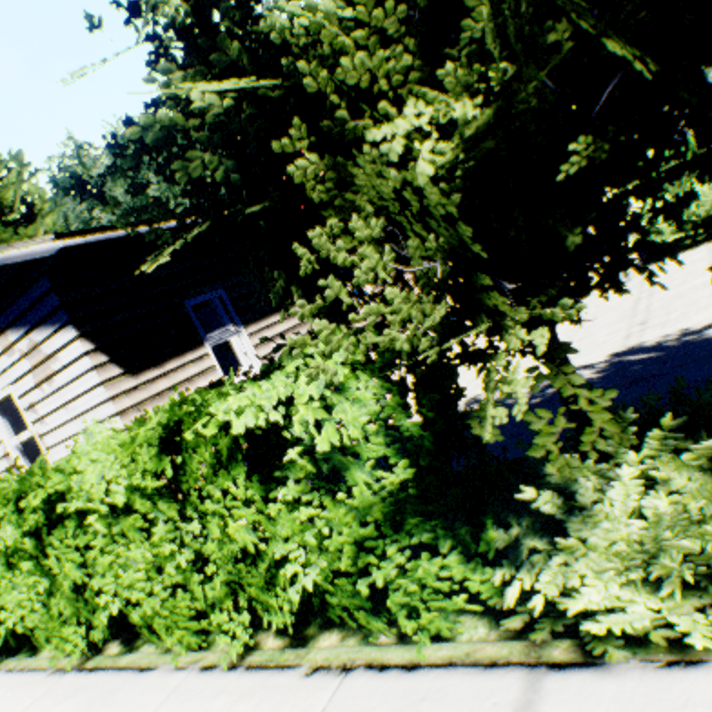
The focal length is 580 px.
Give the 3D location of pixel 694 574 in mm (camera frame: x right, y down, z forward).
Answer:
(1748, 1156, 3272)

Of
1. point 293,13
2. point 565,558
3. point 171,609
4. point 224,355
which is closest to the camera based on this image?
point 293,13

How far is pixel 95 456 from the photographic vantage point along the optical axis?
5007mm

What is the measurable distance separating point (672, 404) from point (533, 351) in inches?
42.1

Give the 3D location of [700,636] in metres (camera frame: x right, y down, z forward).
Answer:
(1.58, 1.32, 2.92)

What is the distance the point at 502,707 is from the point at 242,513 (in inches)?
82.2

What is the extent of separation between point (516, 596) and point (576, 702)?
0.78m

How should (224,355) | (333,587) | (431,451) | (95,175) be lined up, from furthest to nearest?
(95,175) > (224,355) > (333,587) > (431,451)

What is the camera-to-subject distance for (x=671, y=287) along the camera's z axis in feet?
37.2

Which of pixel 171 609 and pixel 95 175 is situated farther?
pixel 95 175

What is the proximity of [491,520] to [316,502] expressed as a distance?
1.16m

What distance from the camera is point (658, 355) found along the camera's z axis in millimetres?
7989

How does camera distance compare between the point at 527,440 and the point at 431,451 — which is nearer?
the point at 431,451

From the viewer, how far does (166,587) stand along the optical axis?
17.5 ft

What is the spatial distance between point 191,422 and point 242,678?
2065 millimetres

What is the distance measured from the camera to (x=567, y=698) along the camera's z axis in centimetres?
306

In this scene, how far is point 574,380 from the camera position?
115 inches

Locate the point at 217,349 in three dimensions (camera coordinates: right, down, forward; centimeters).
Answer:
(-489, -19, 1969)

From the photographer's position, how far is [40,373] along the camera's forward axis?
314 inches

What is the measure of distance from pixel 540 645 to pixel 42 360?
726cm

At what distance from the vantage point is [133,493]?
503cm

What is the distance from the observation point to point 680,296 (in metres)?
10.4

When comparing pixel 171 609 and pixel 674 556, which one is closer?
pixel 674 556
